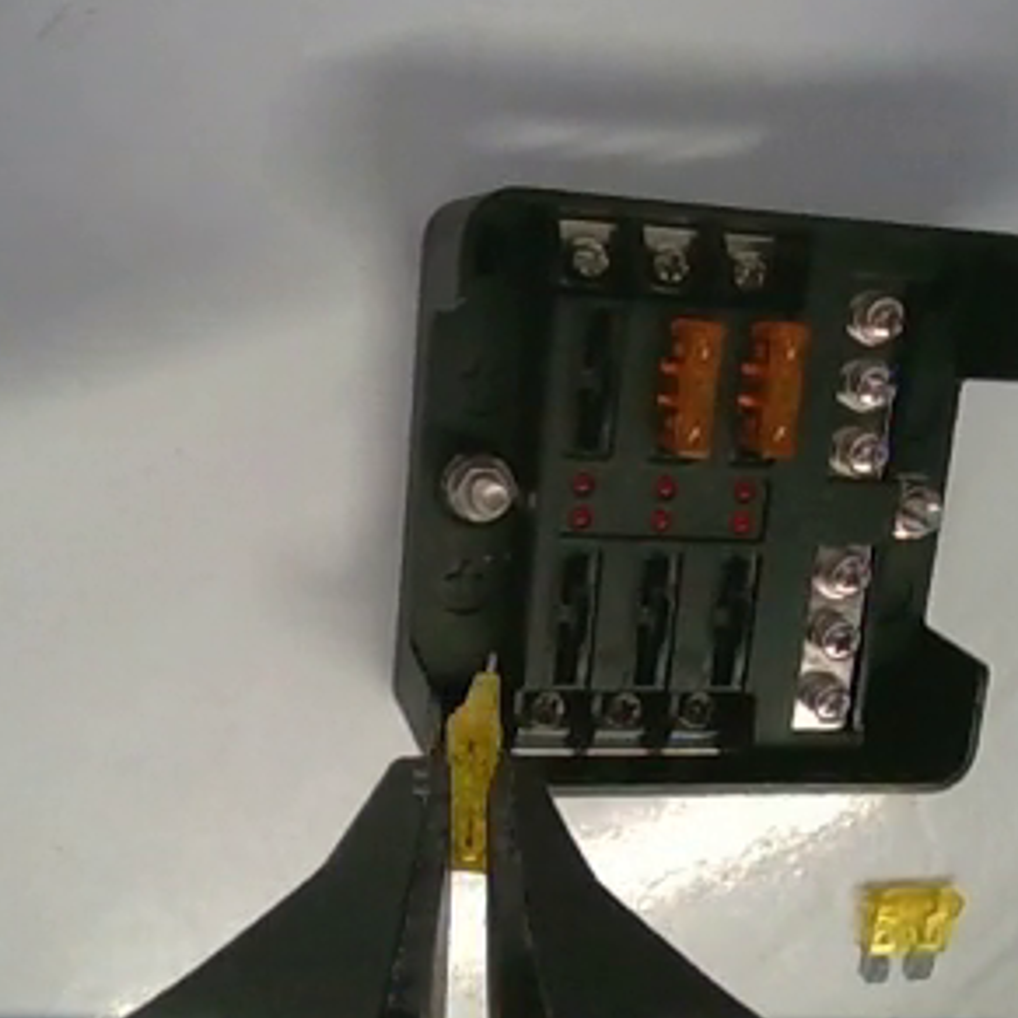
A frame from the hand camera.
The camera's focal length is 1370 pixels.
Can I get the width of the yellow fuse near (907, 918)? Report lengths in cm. 2
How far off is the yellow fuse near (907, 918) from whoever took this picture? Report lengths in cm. 26
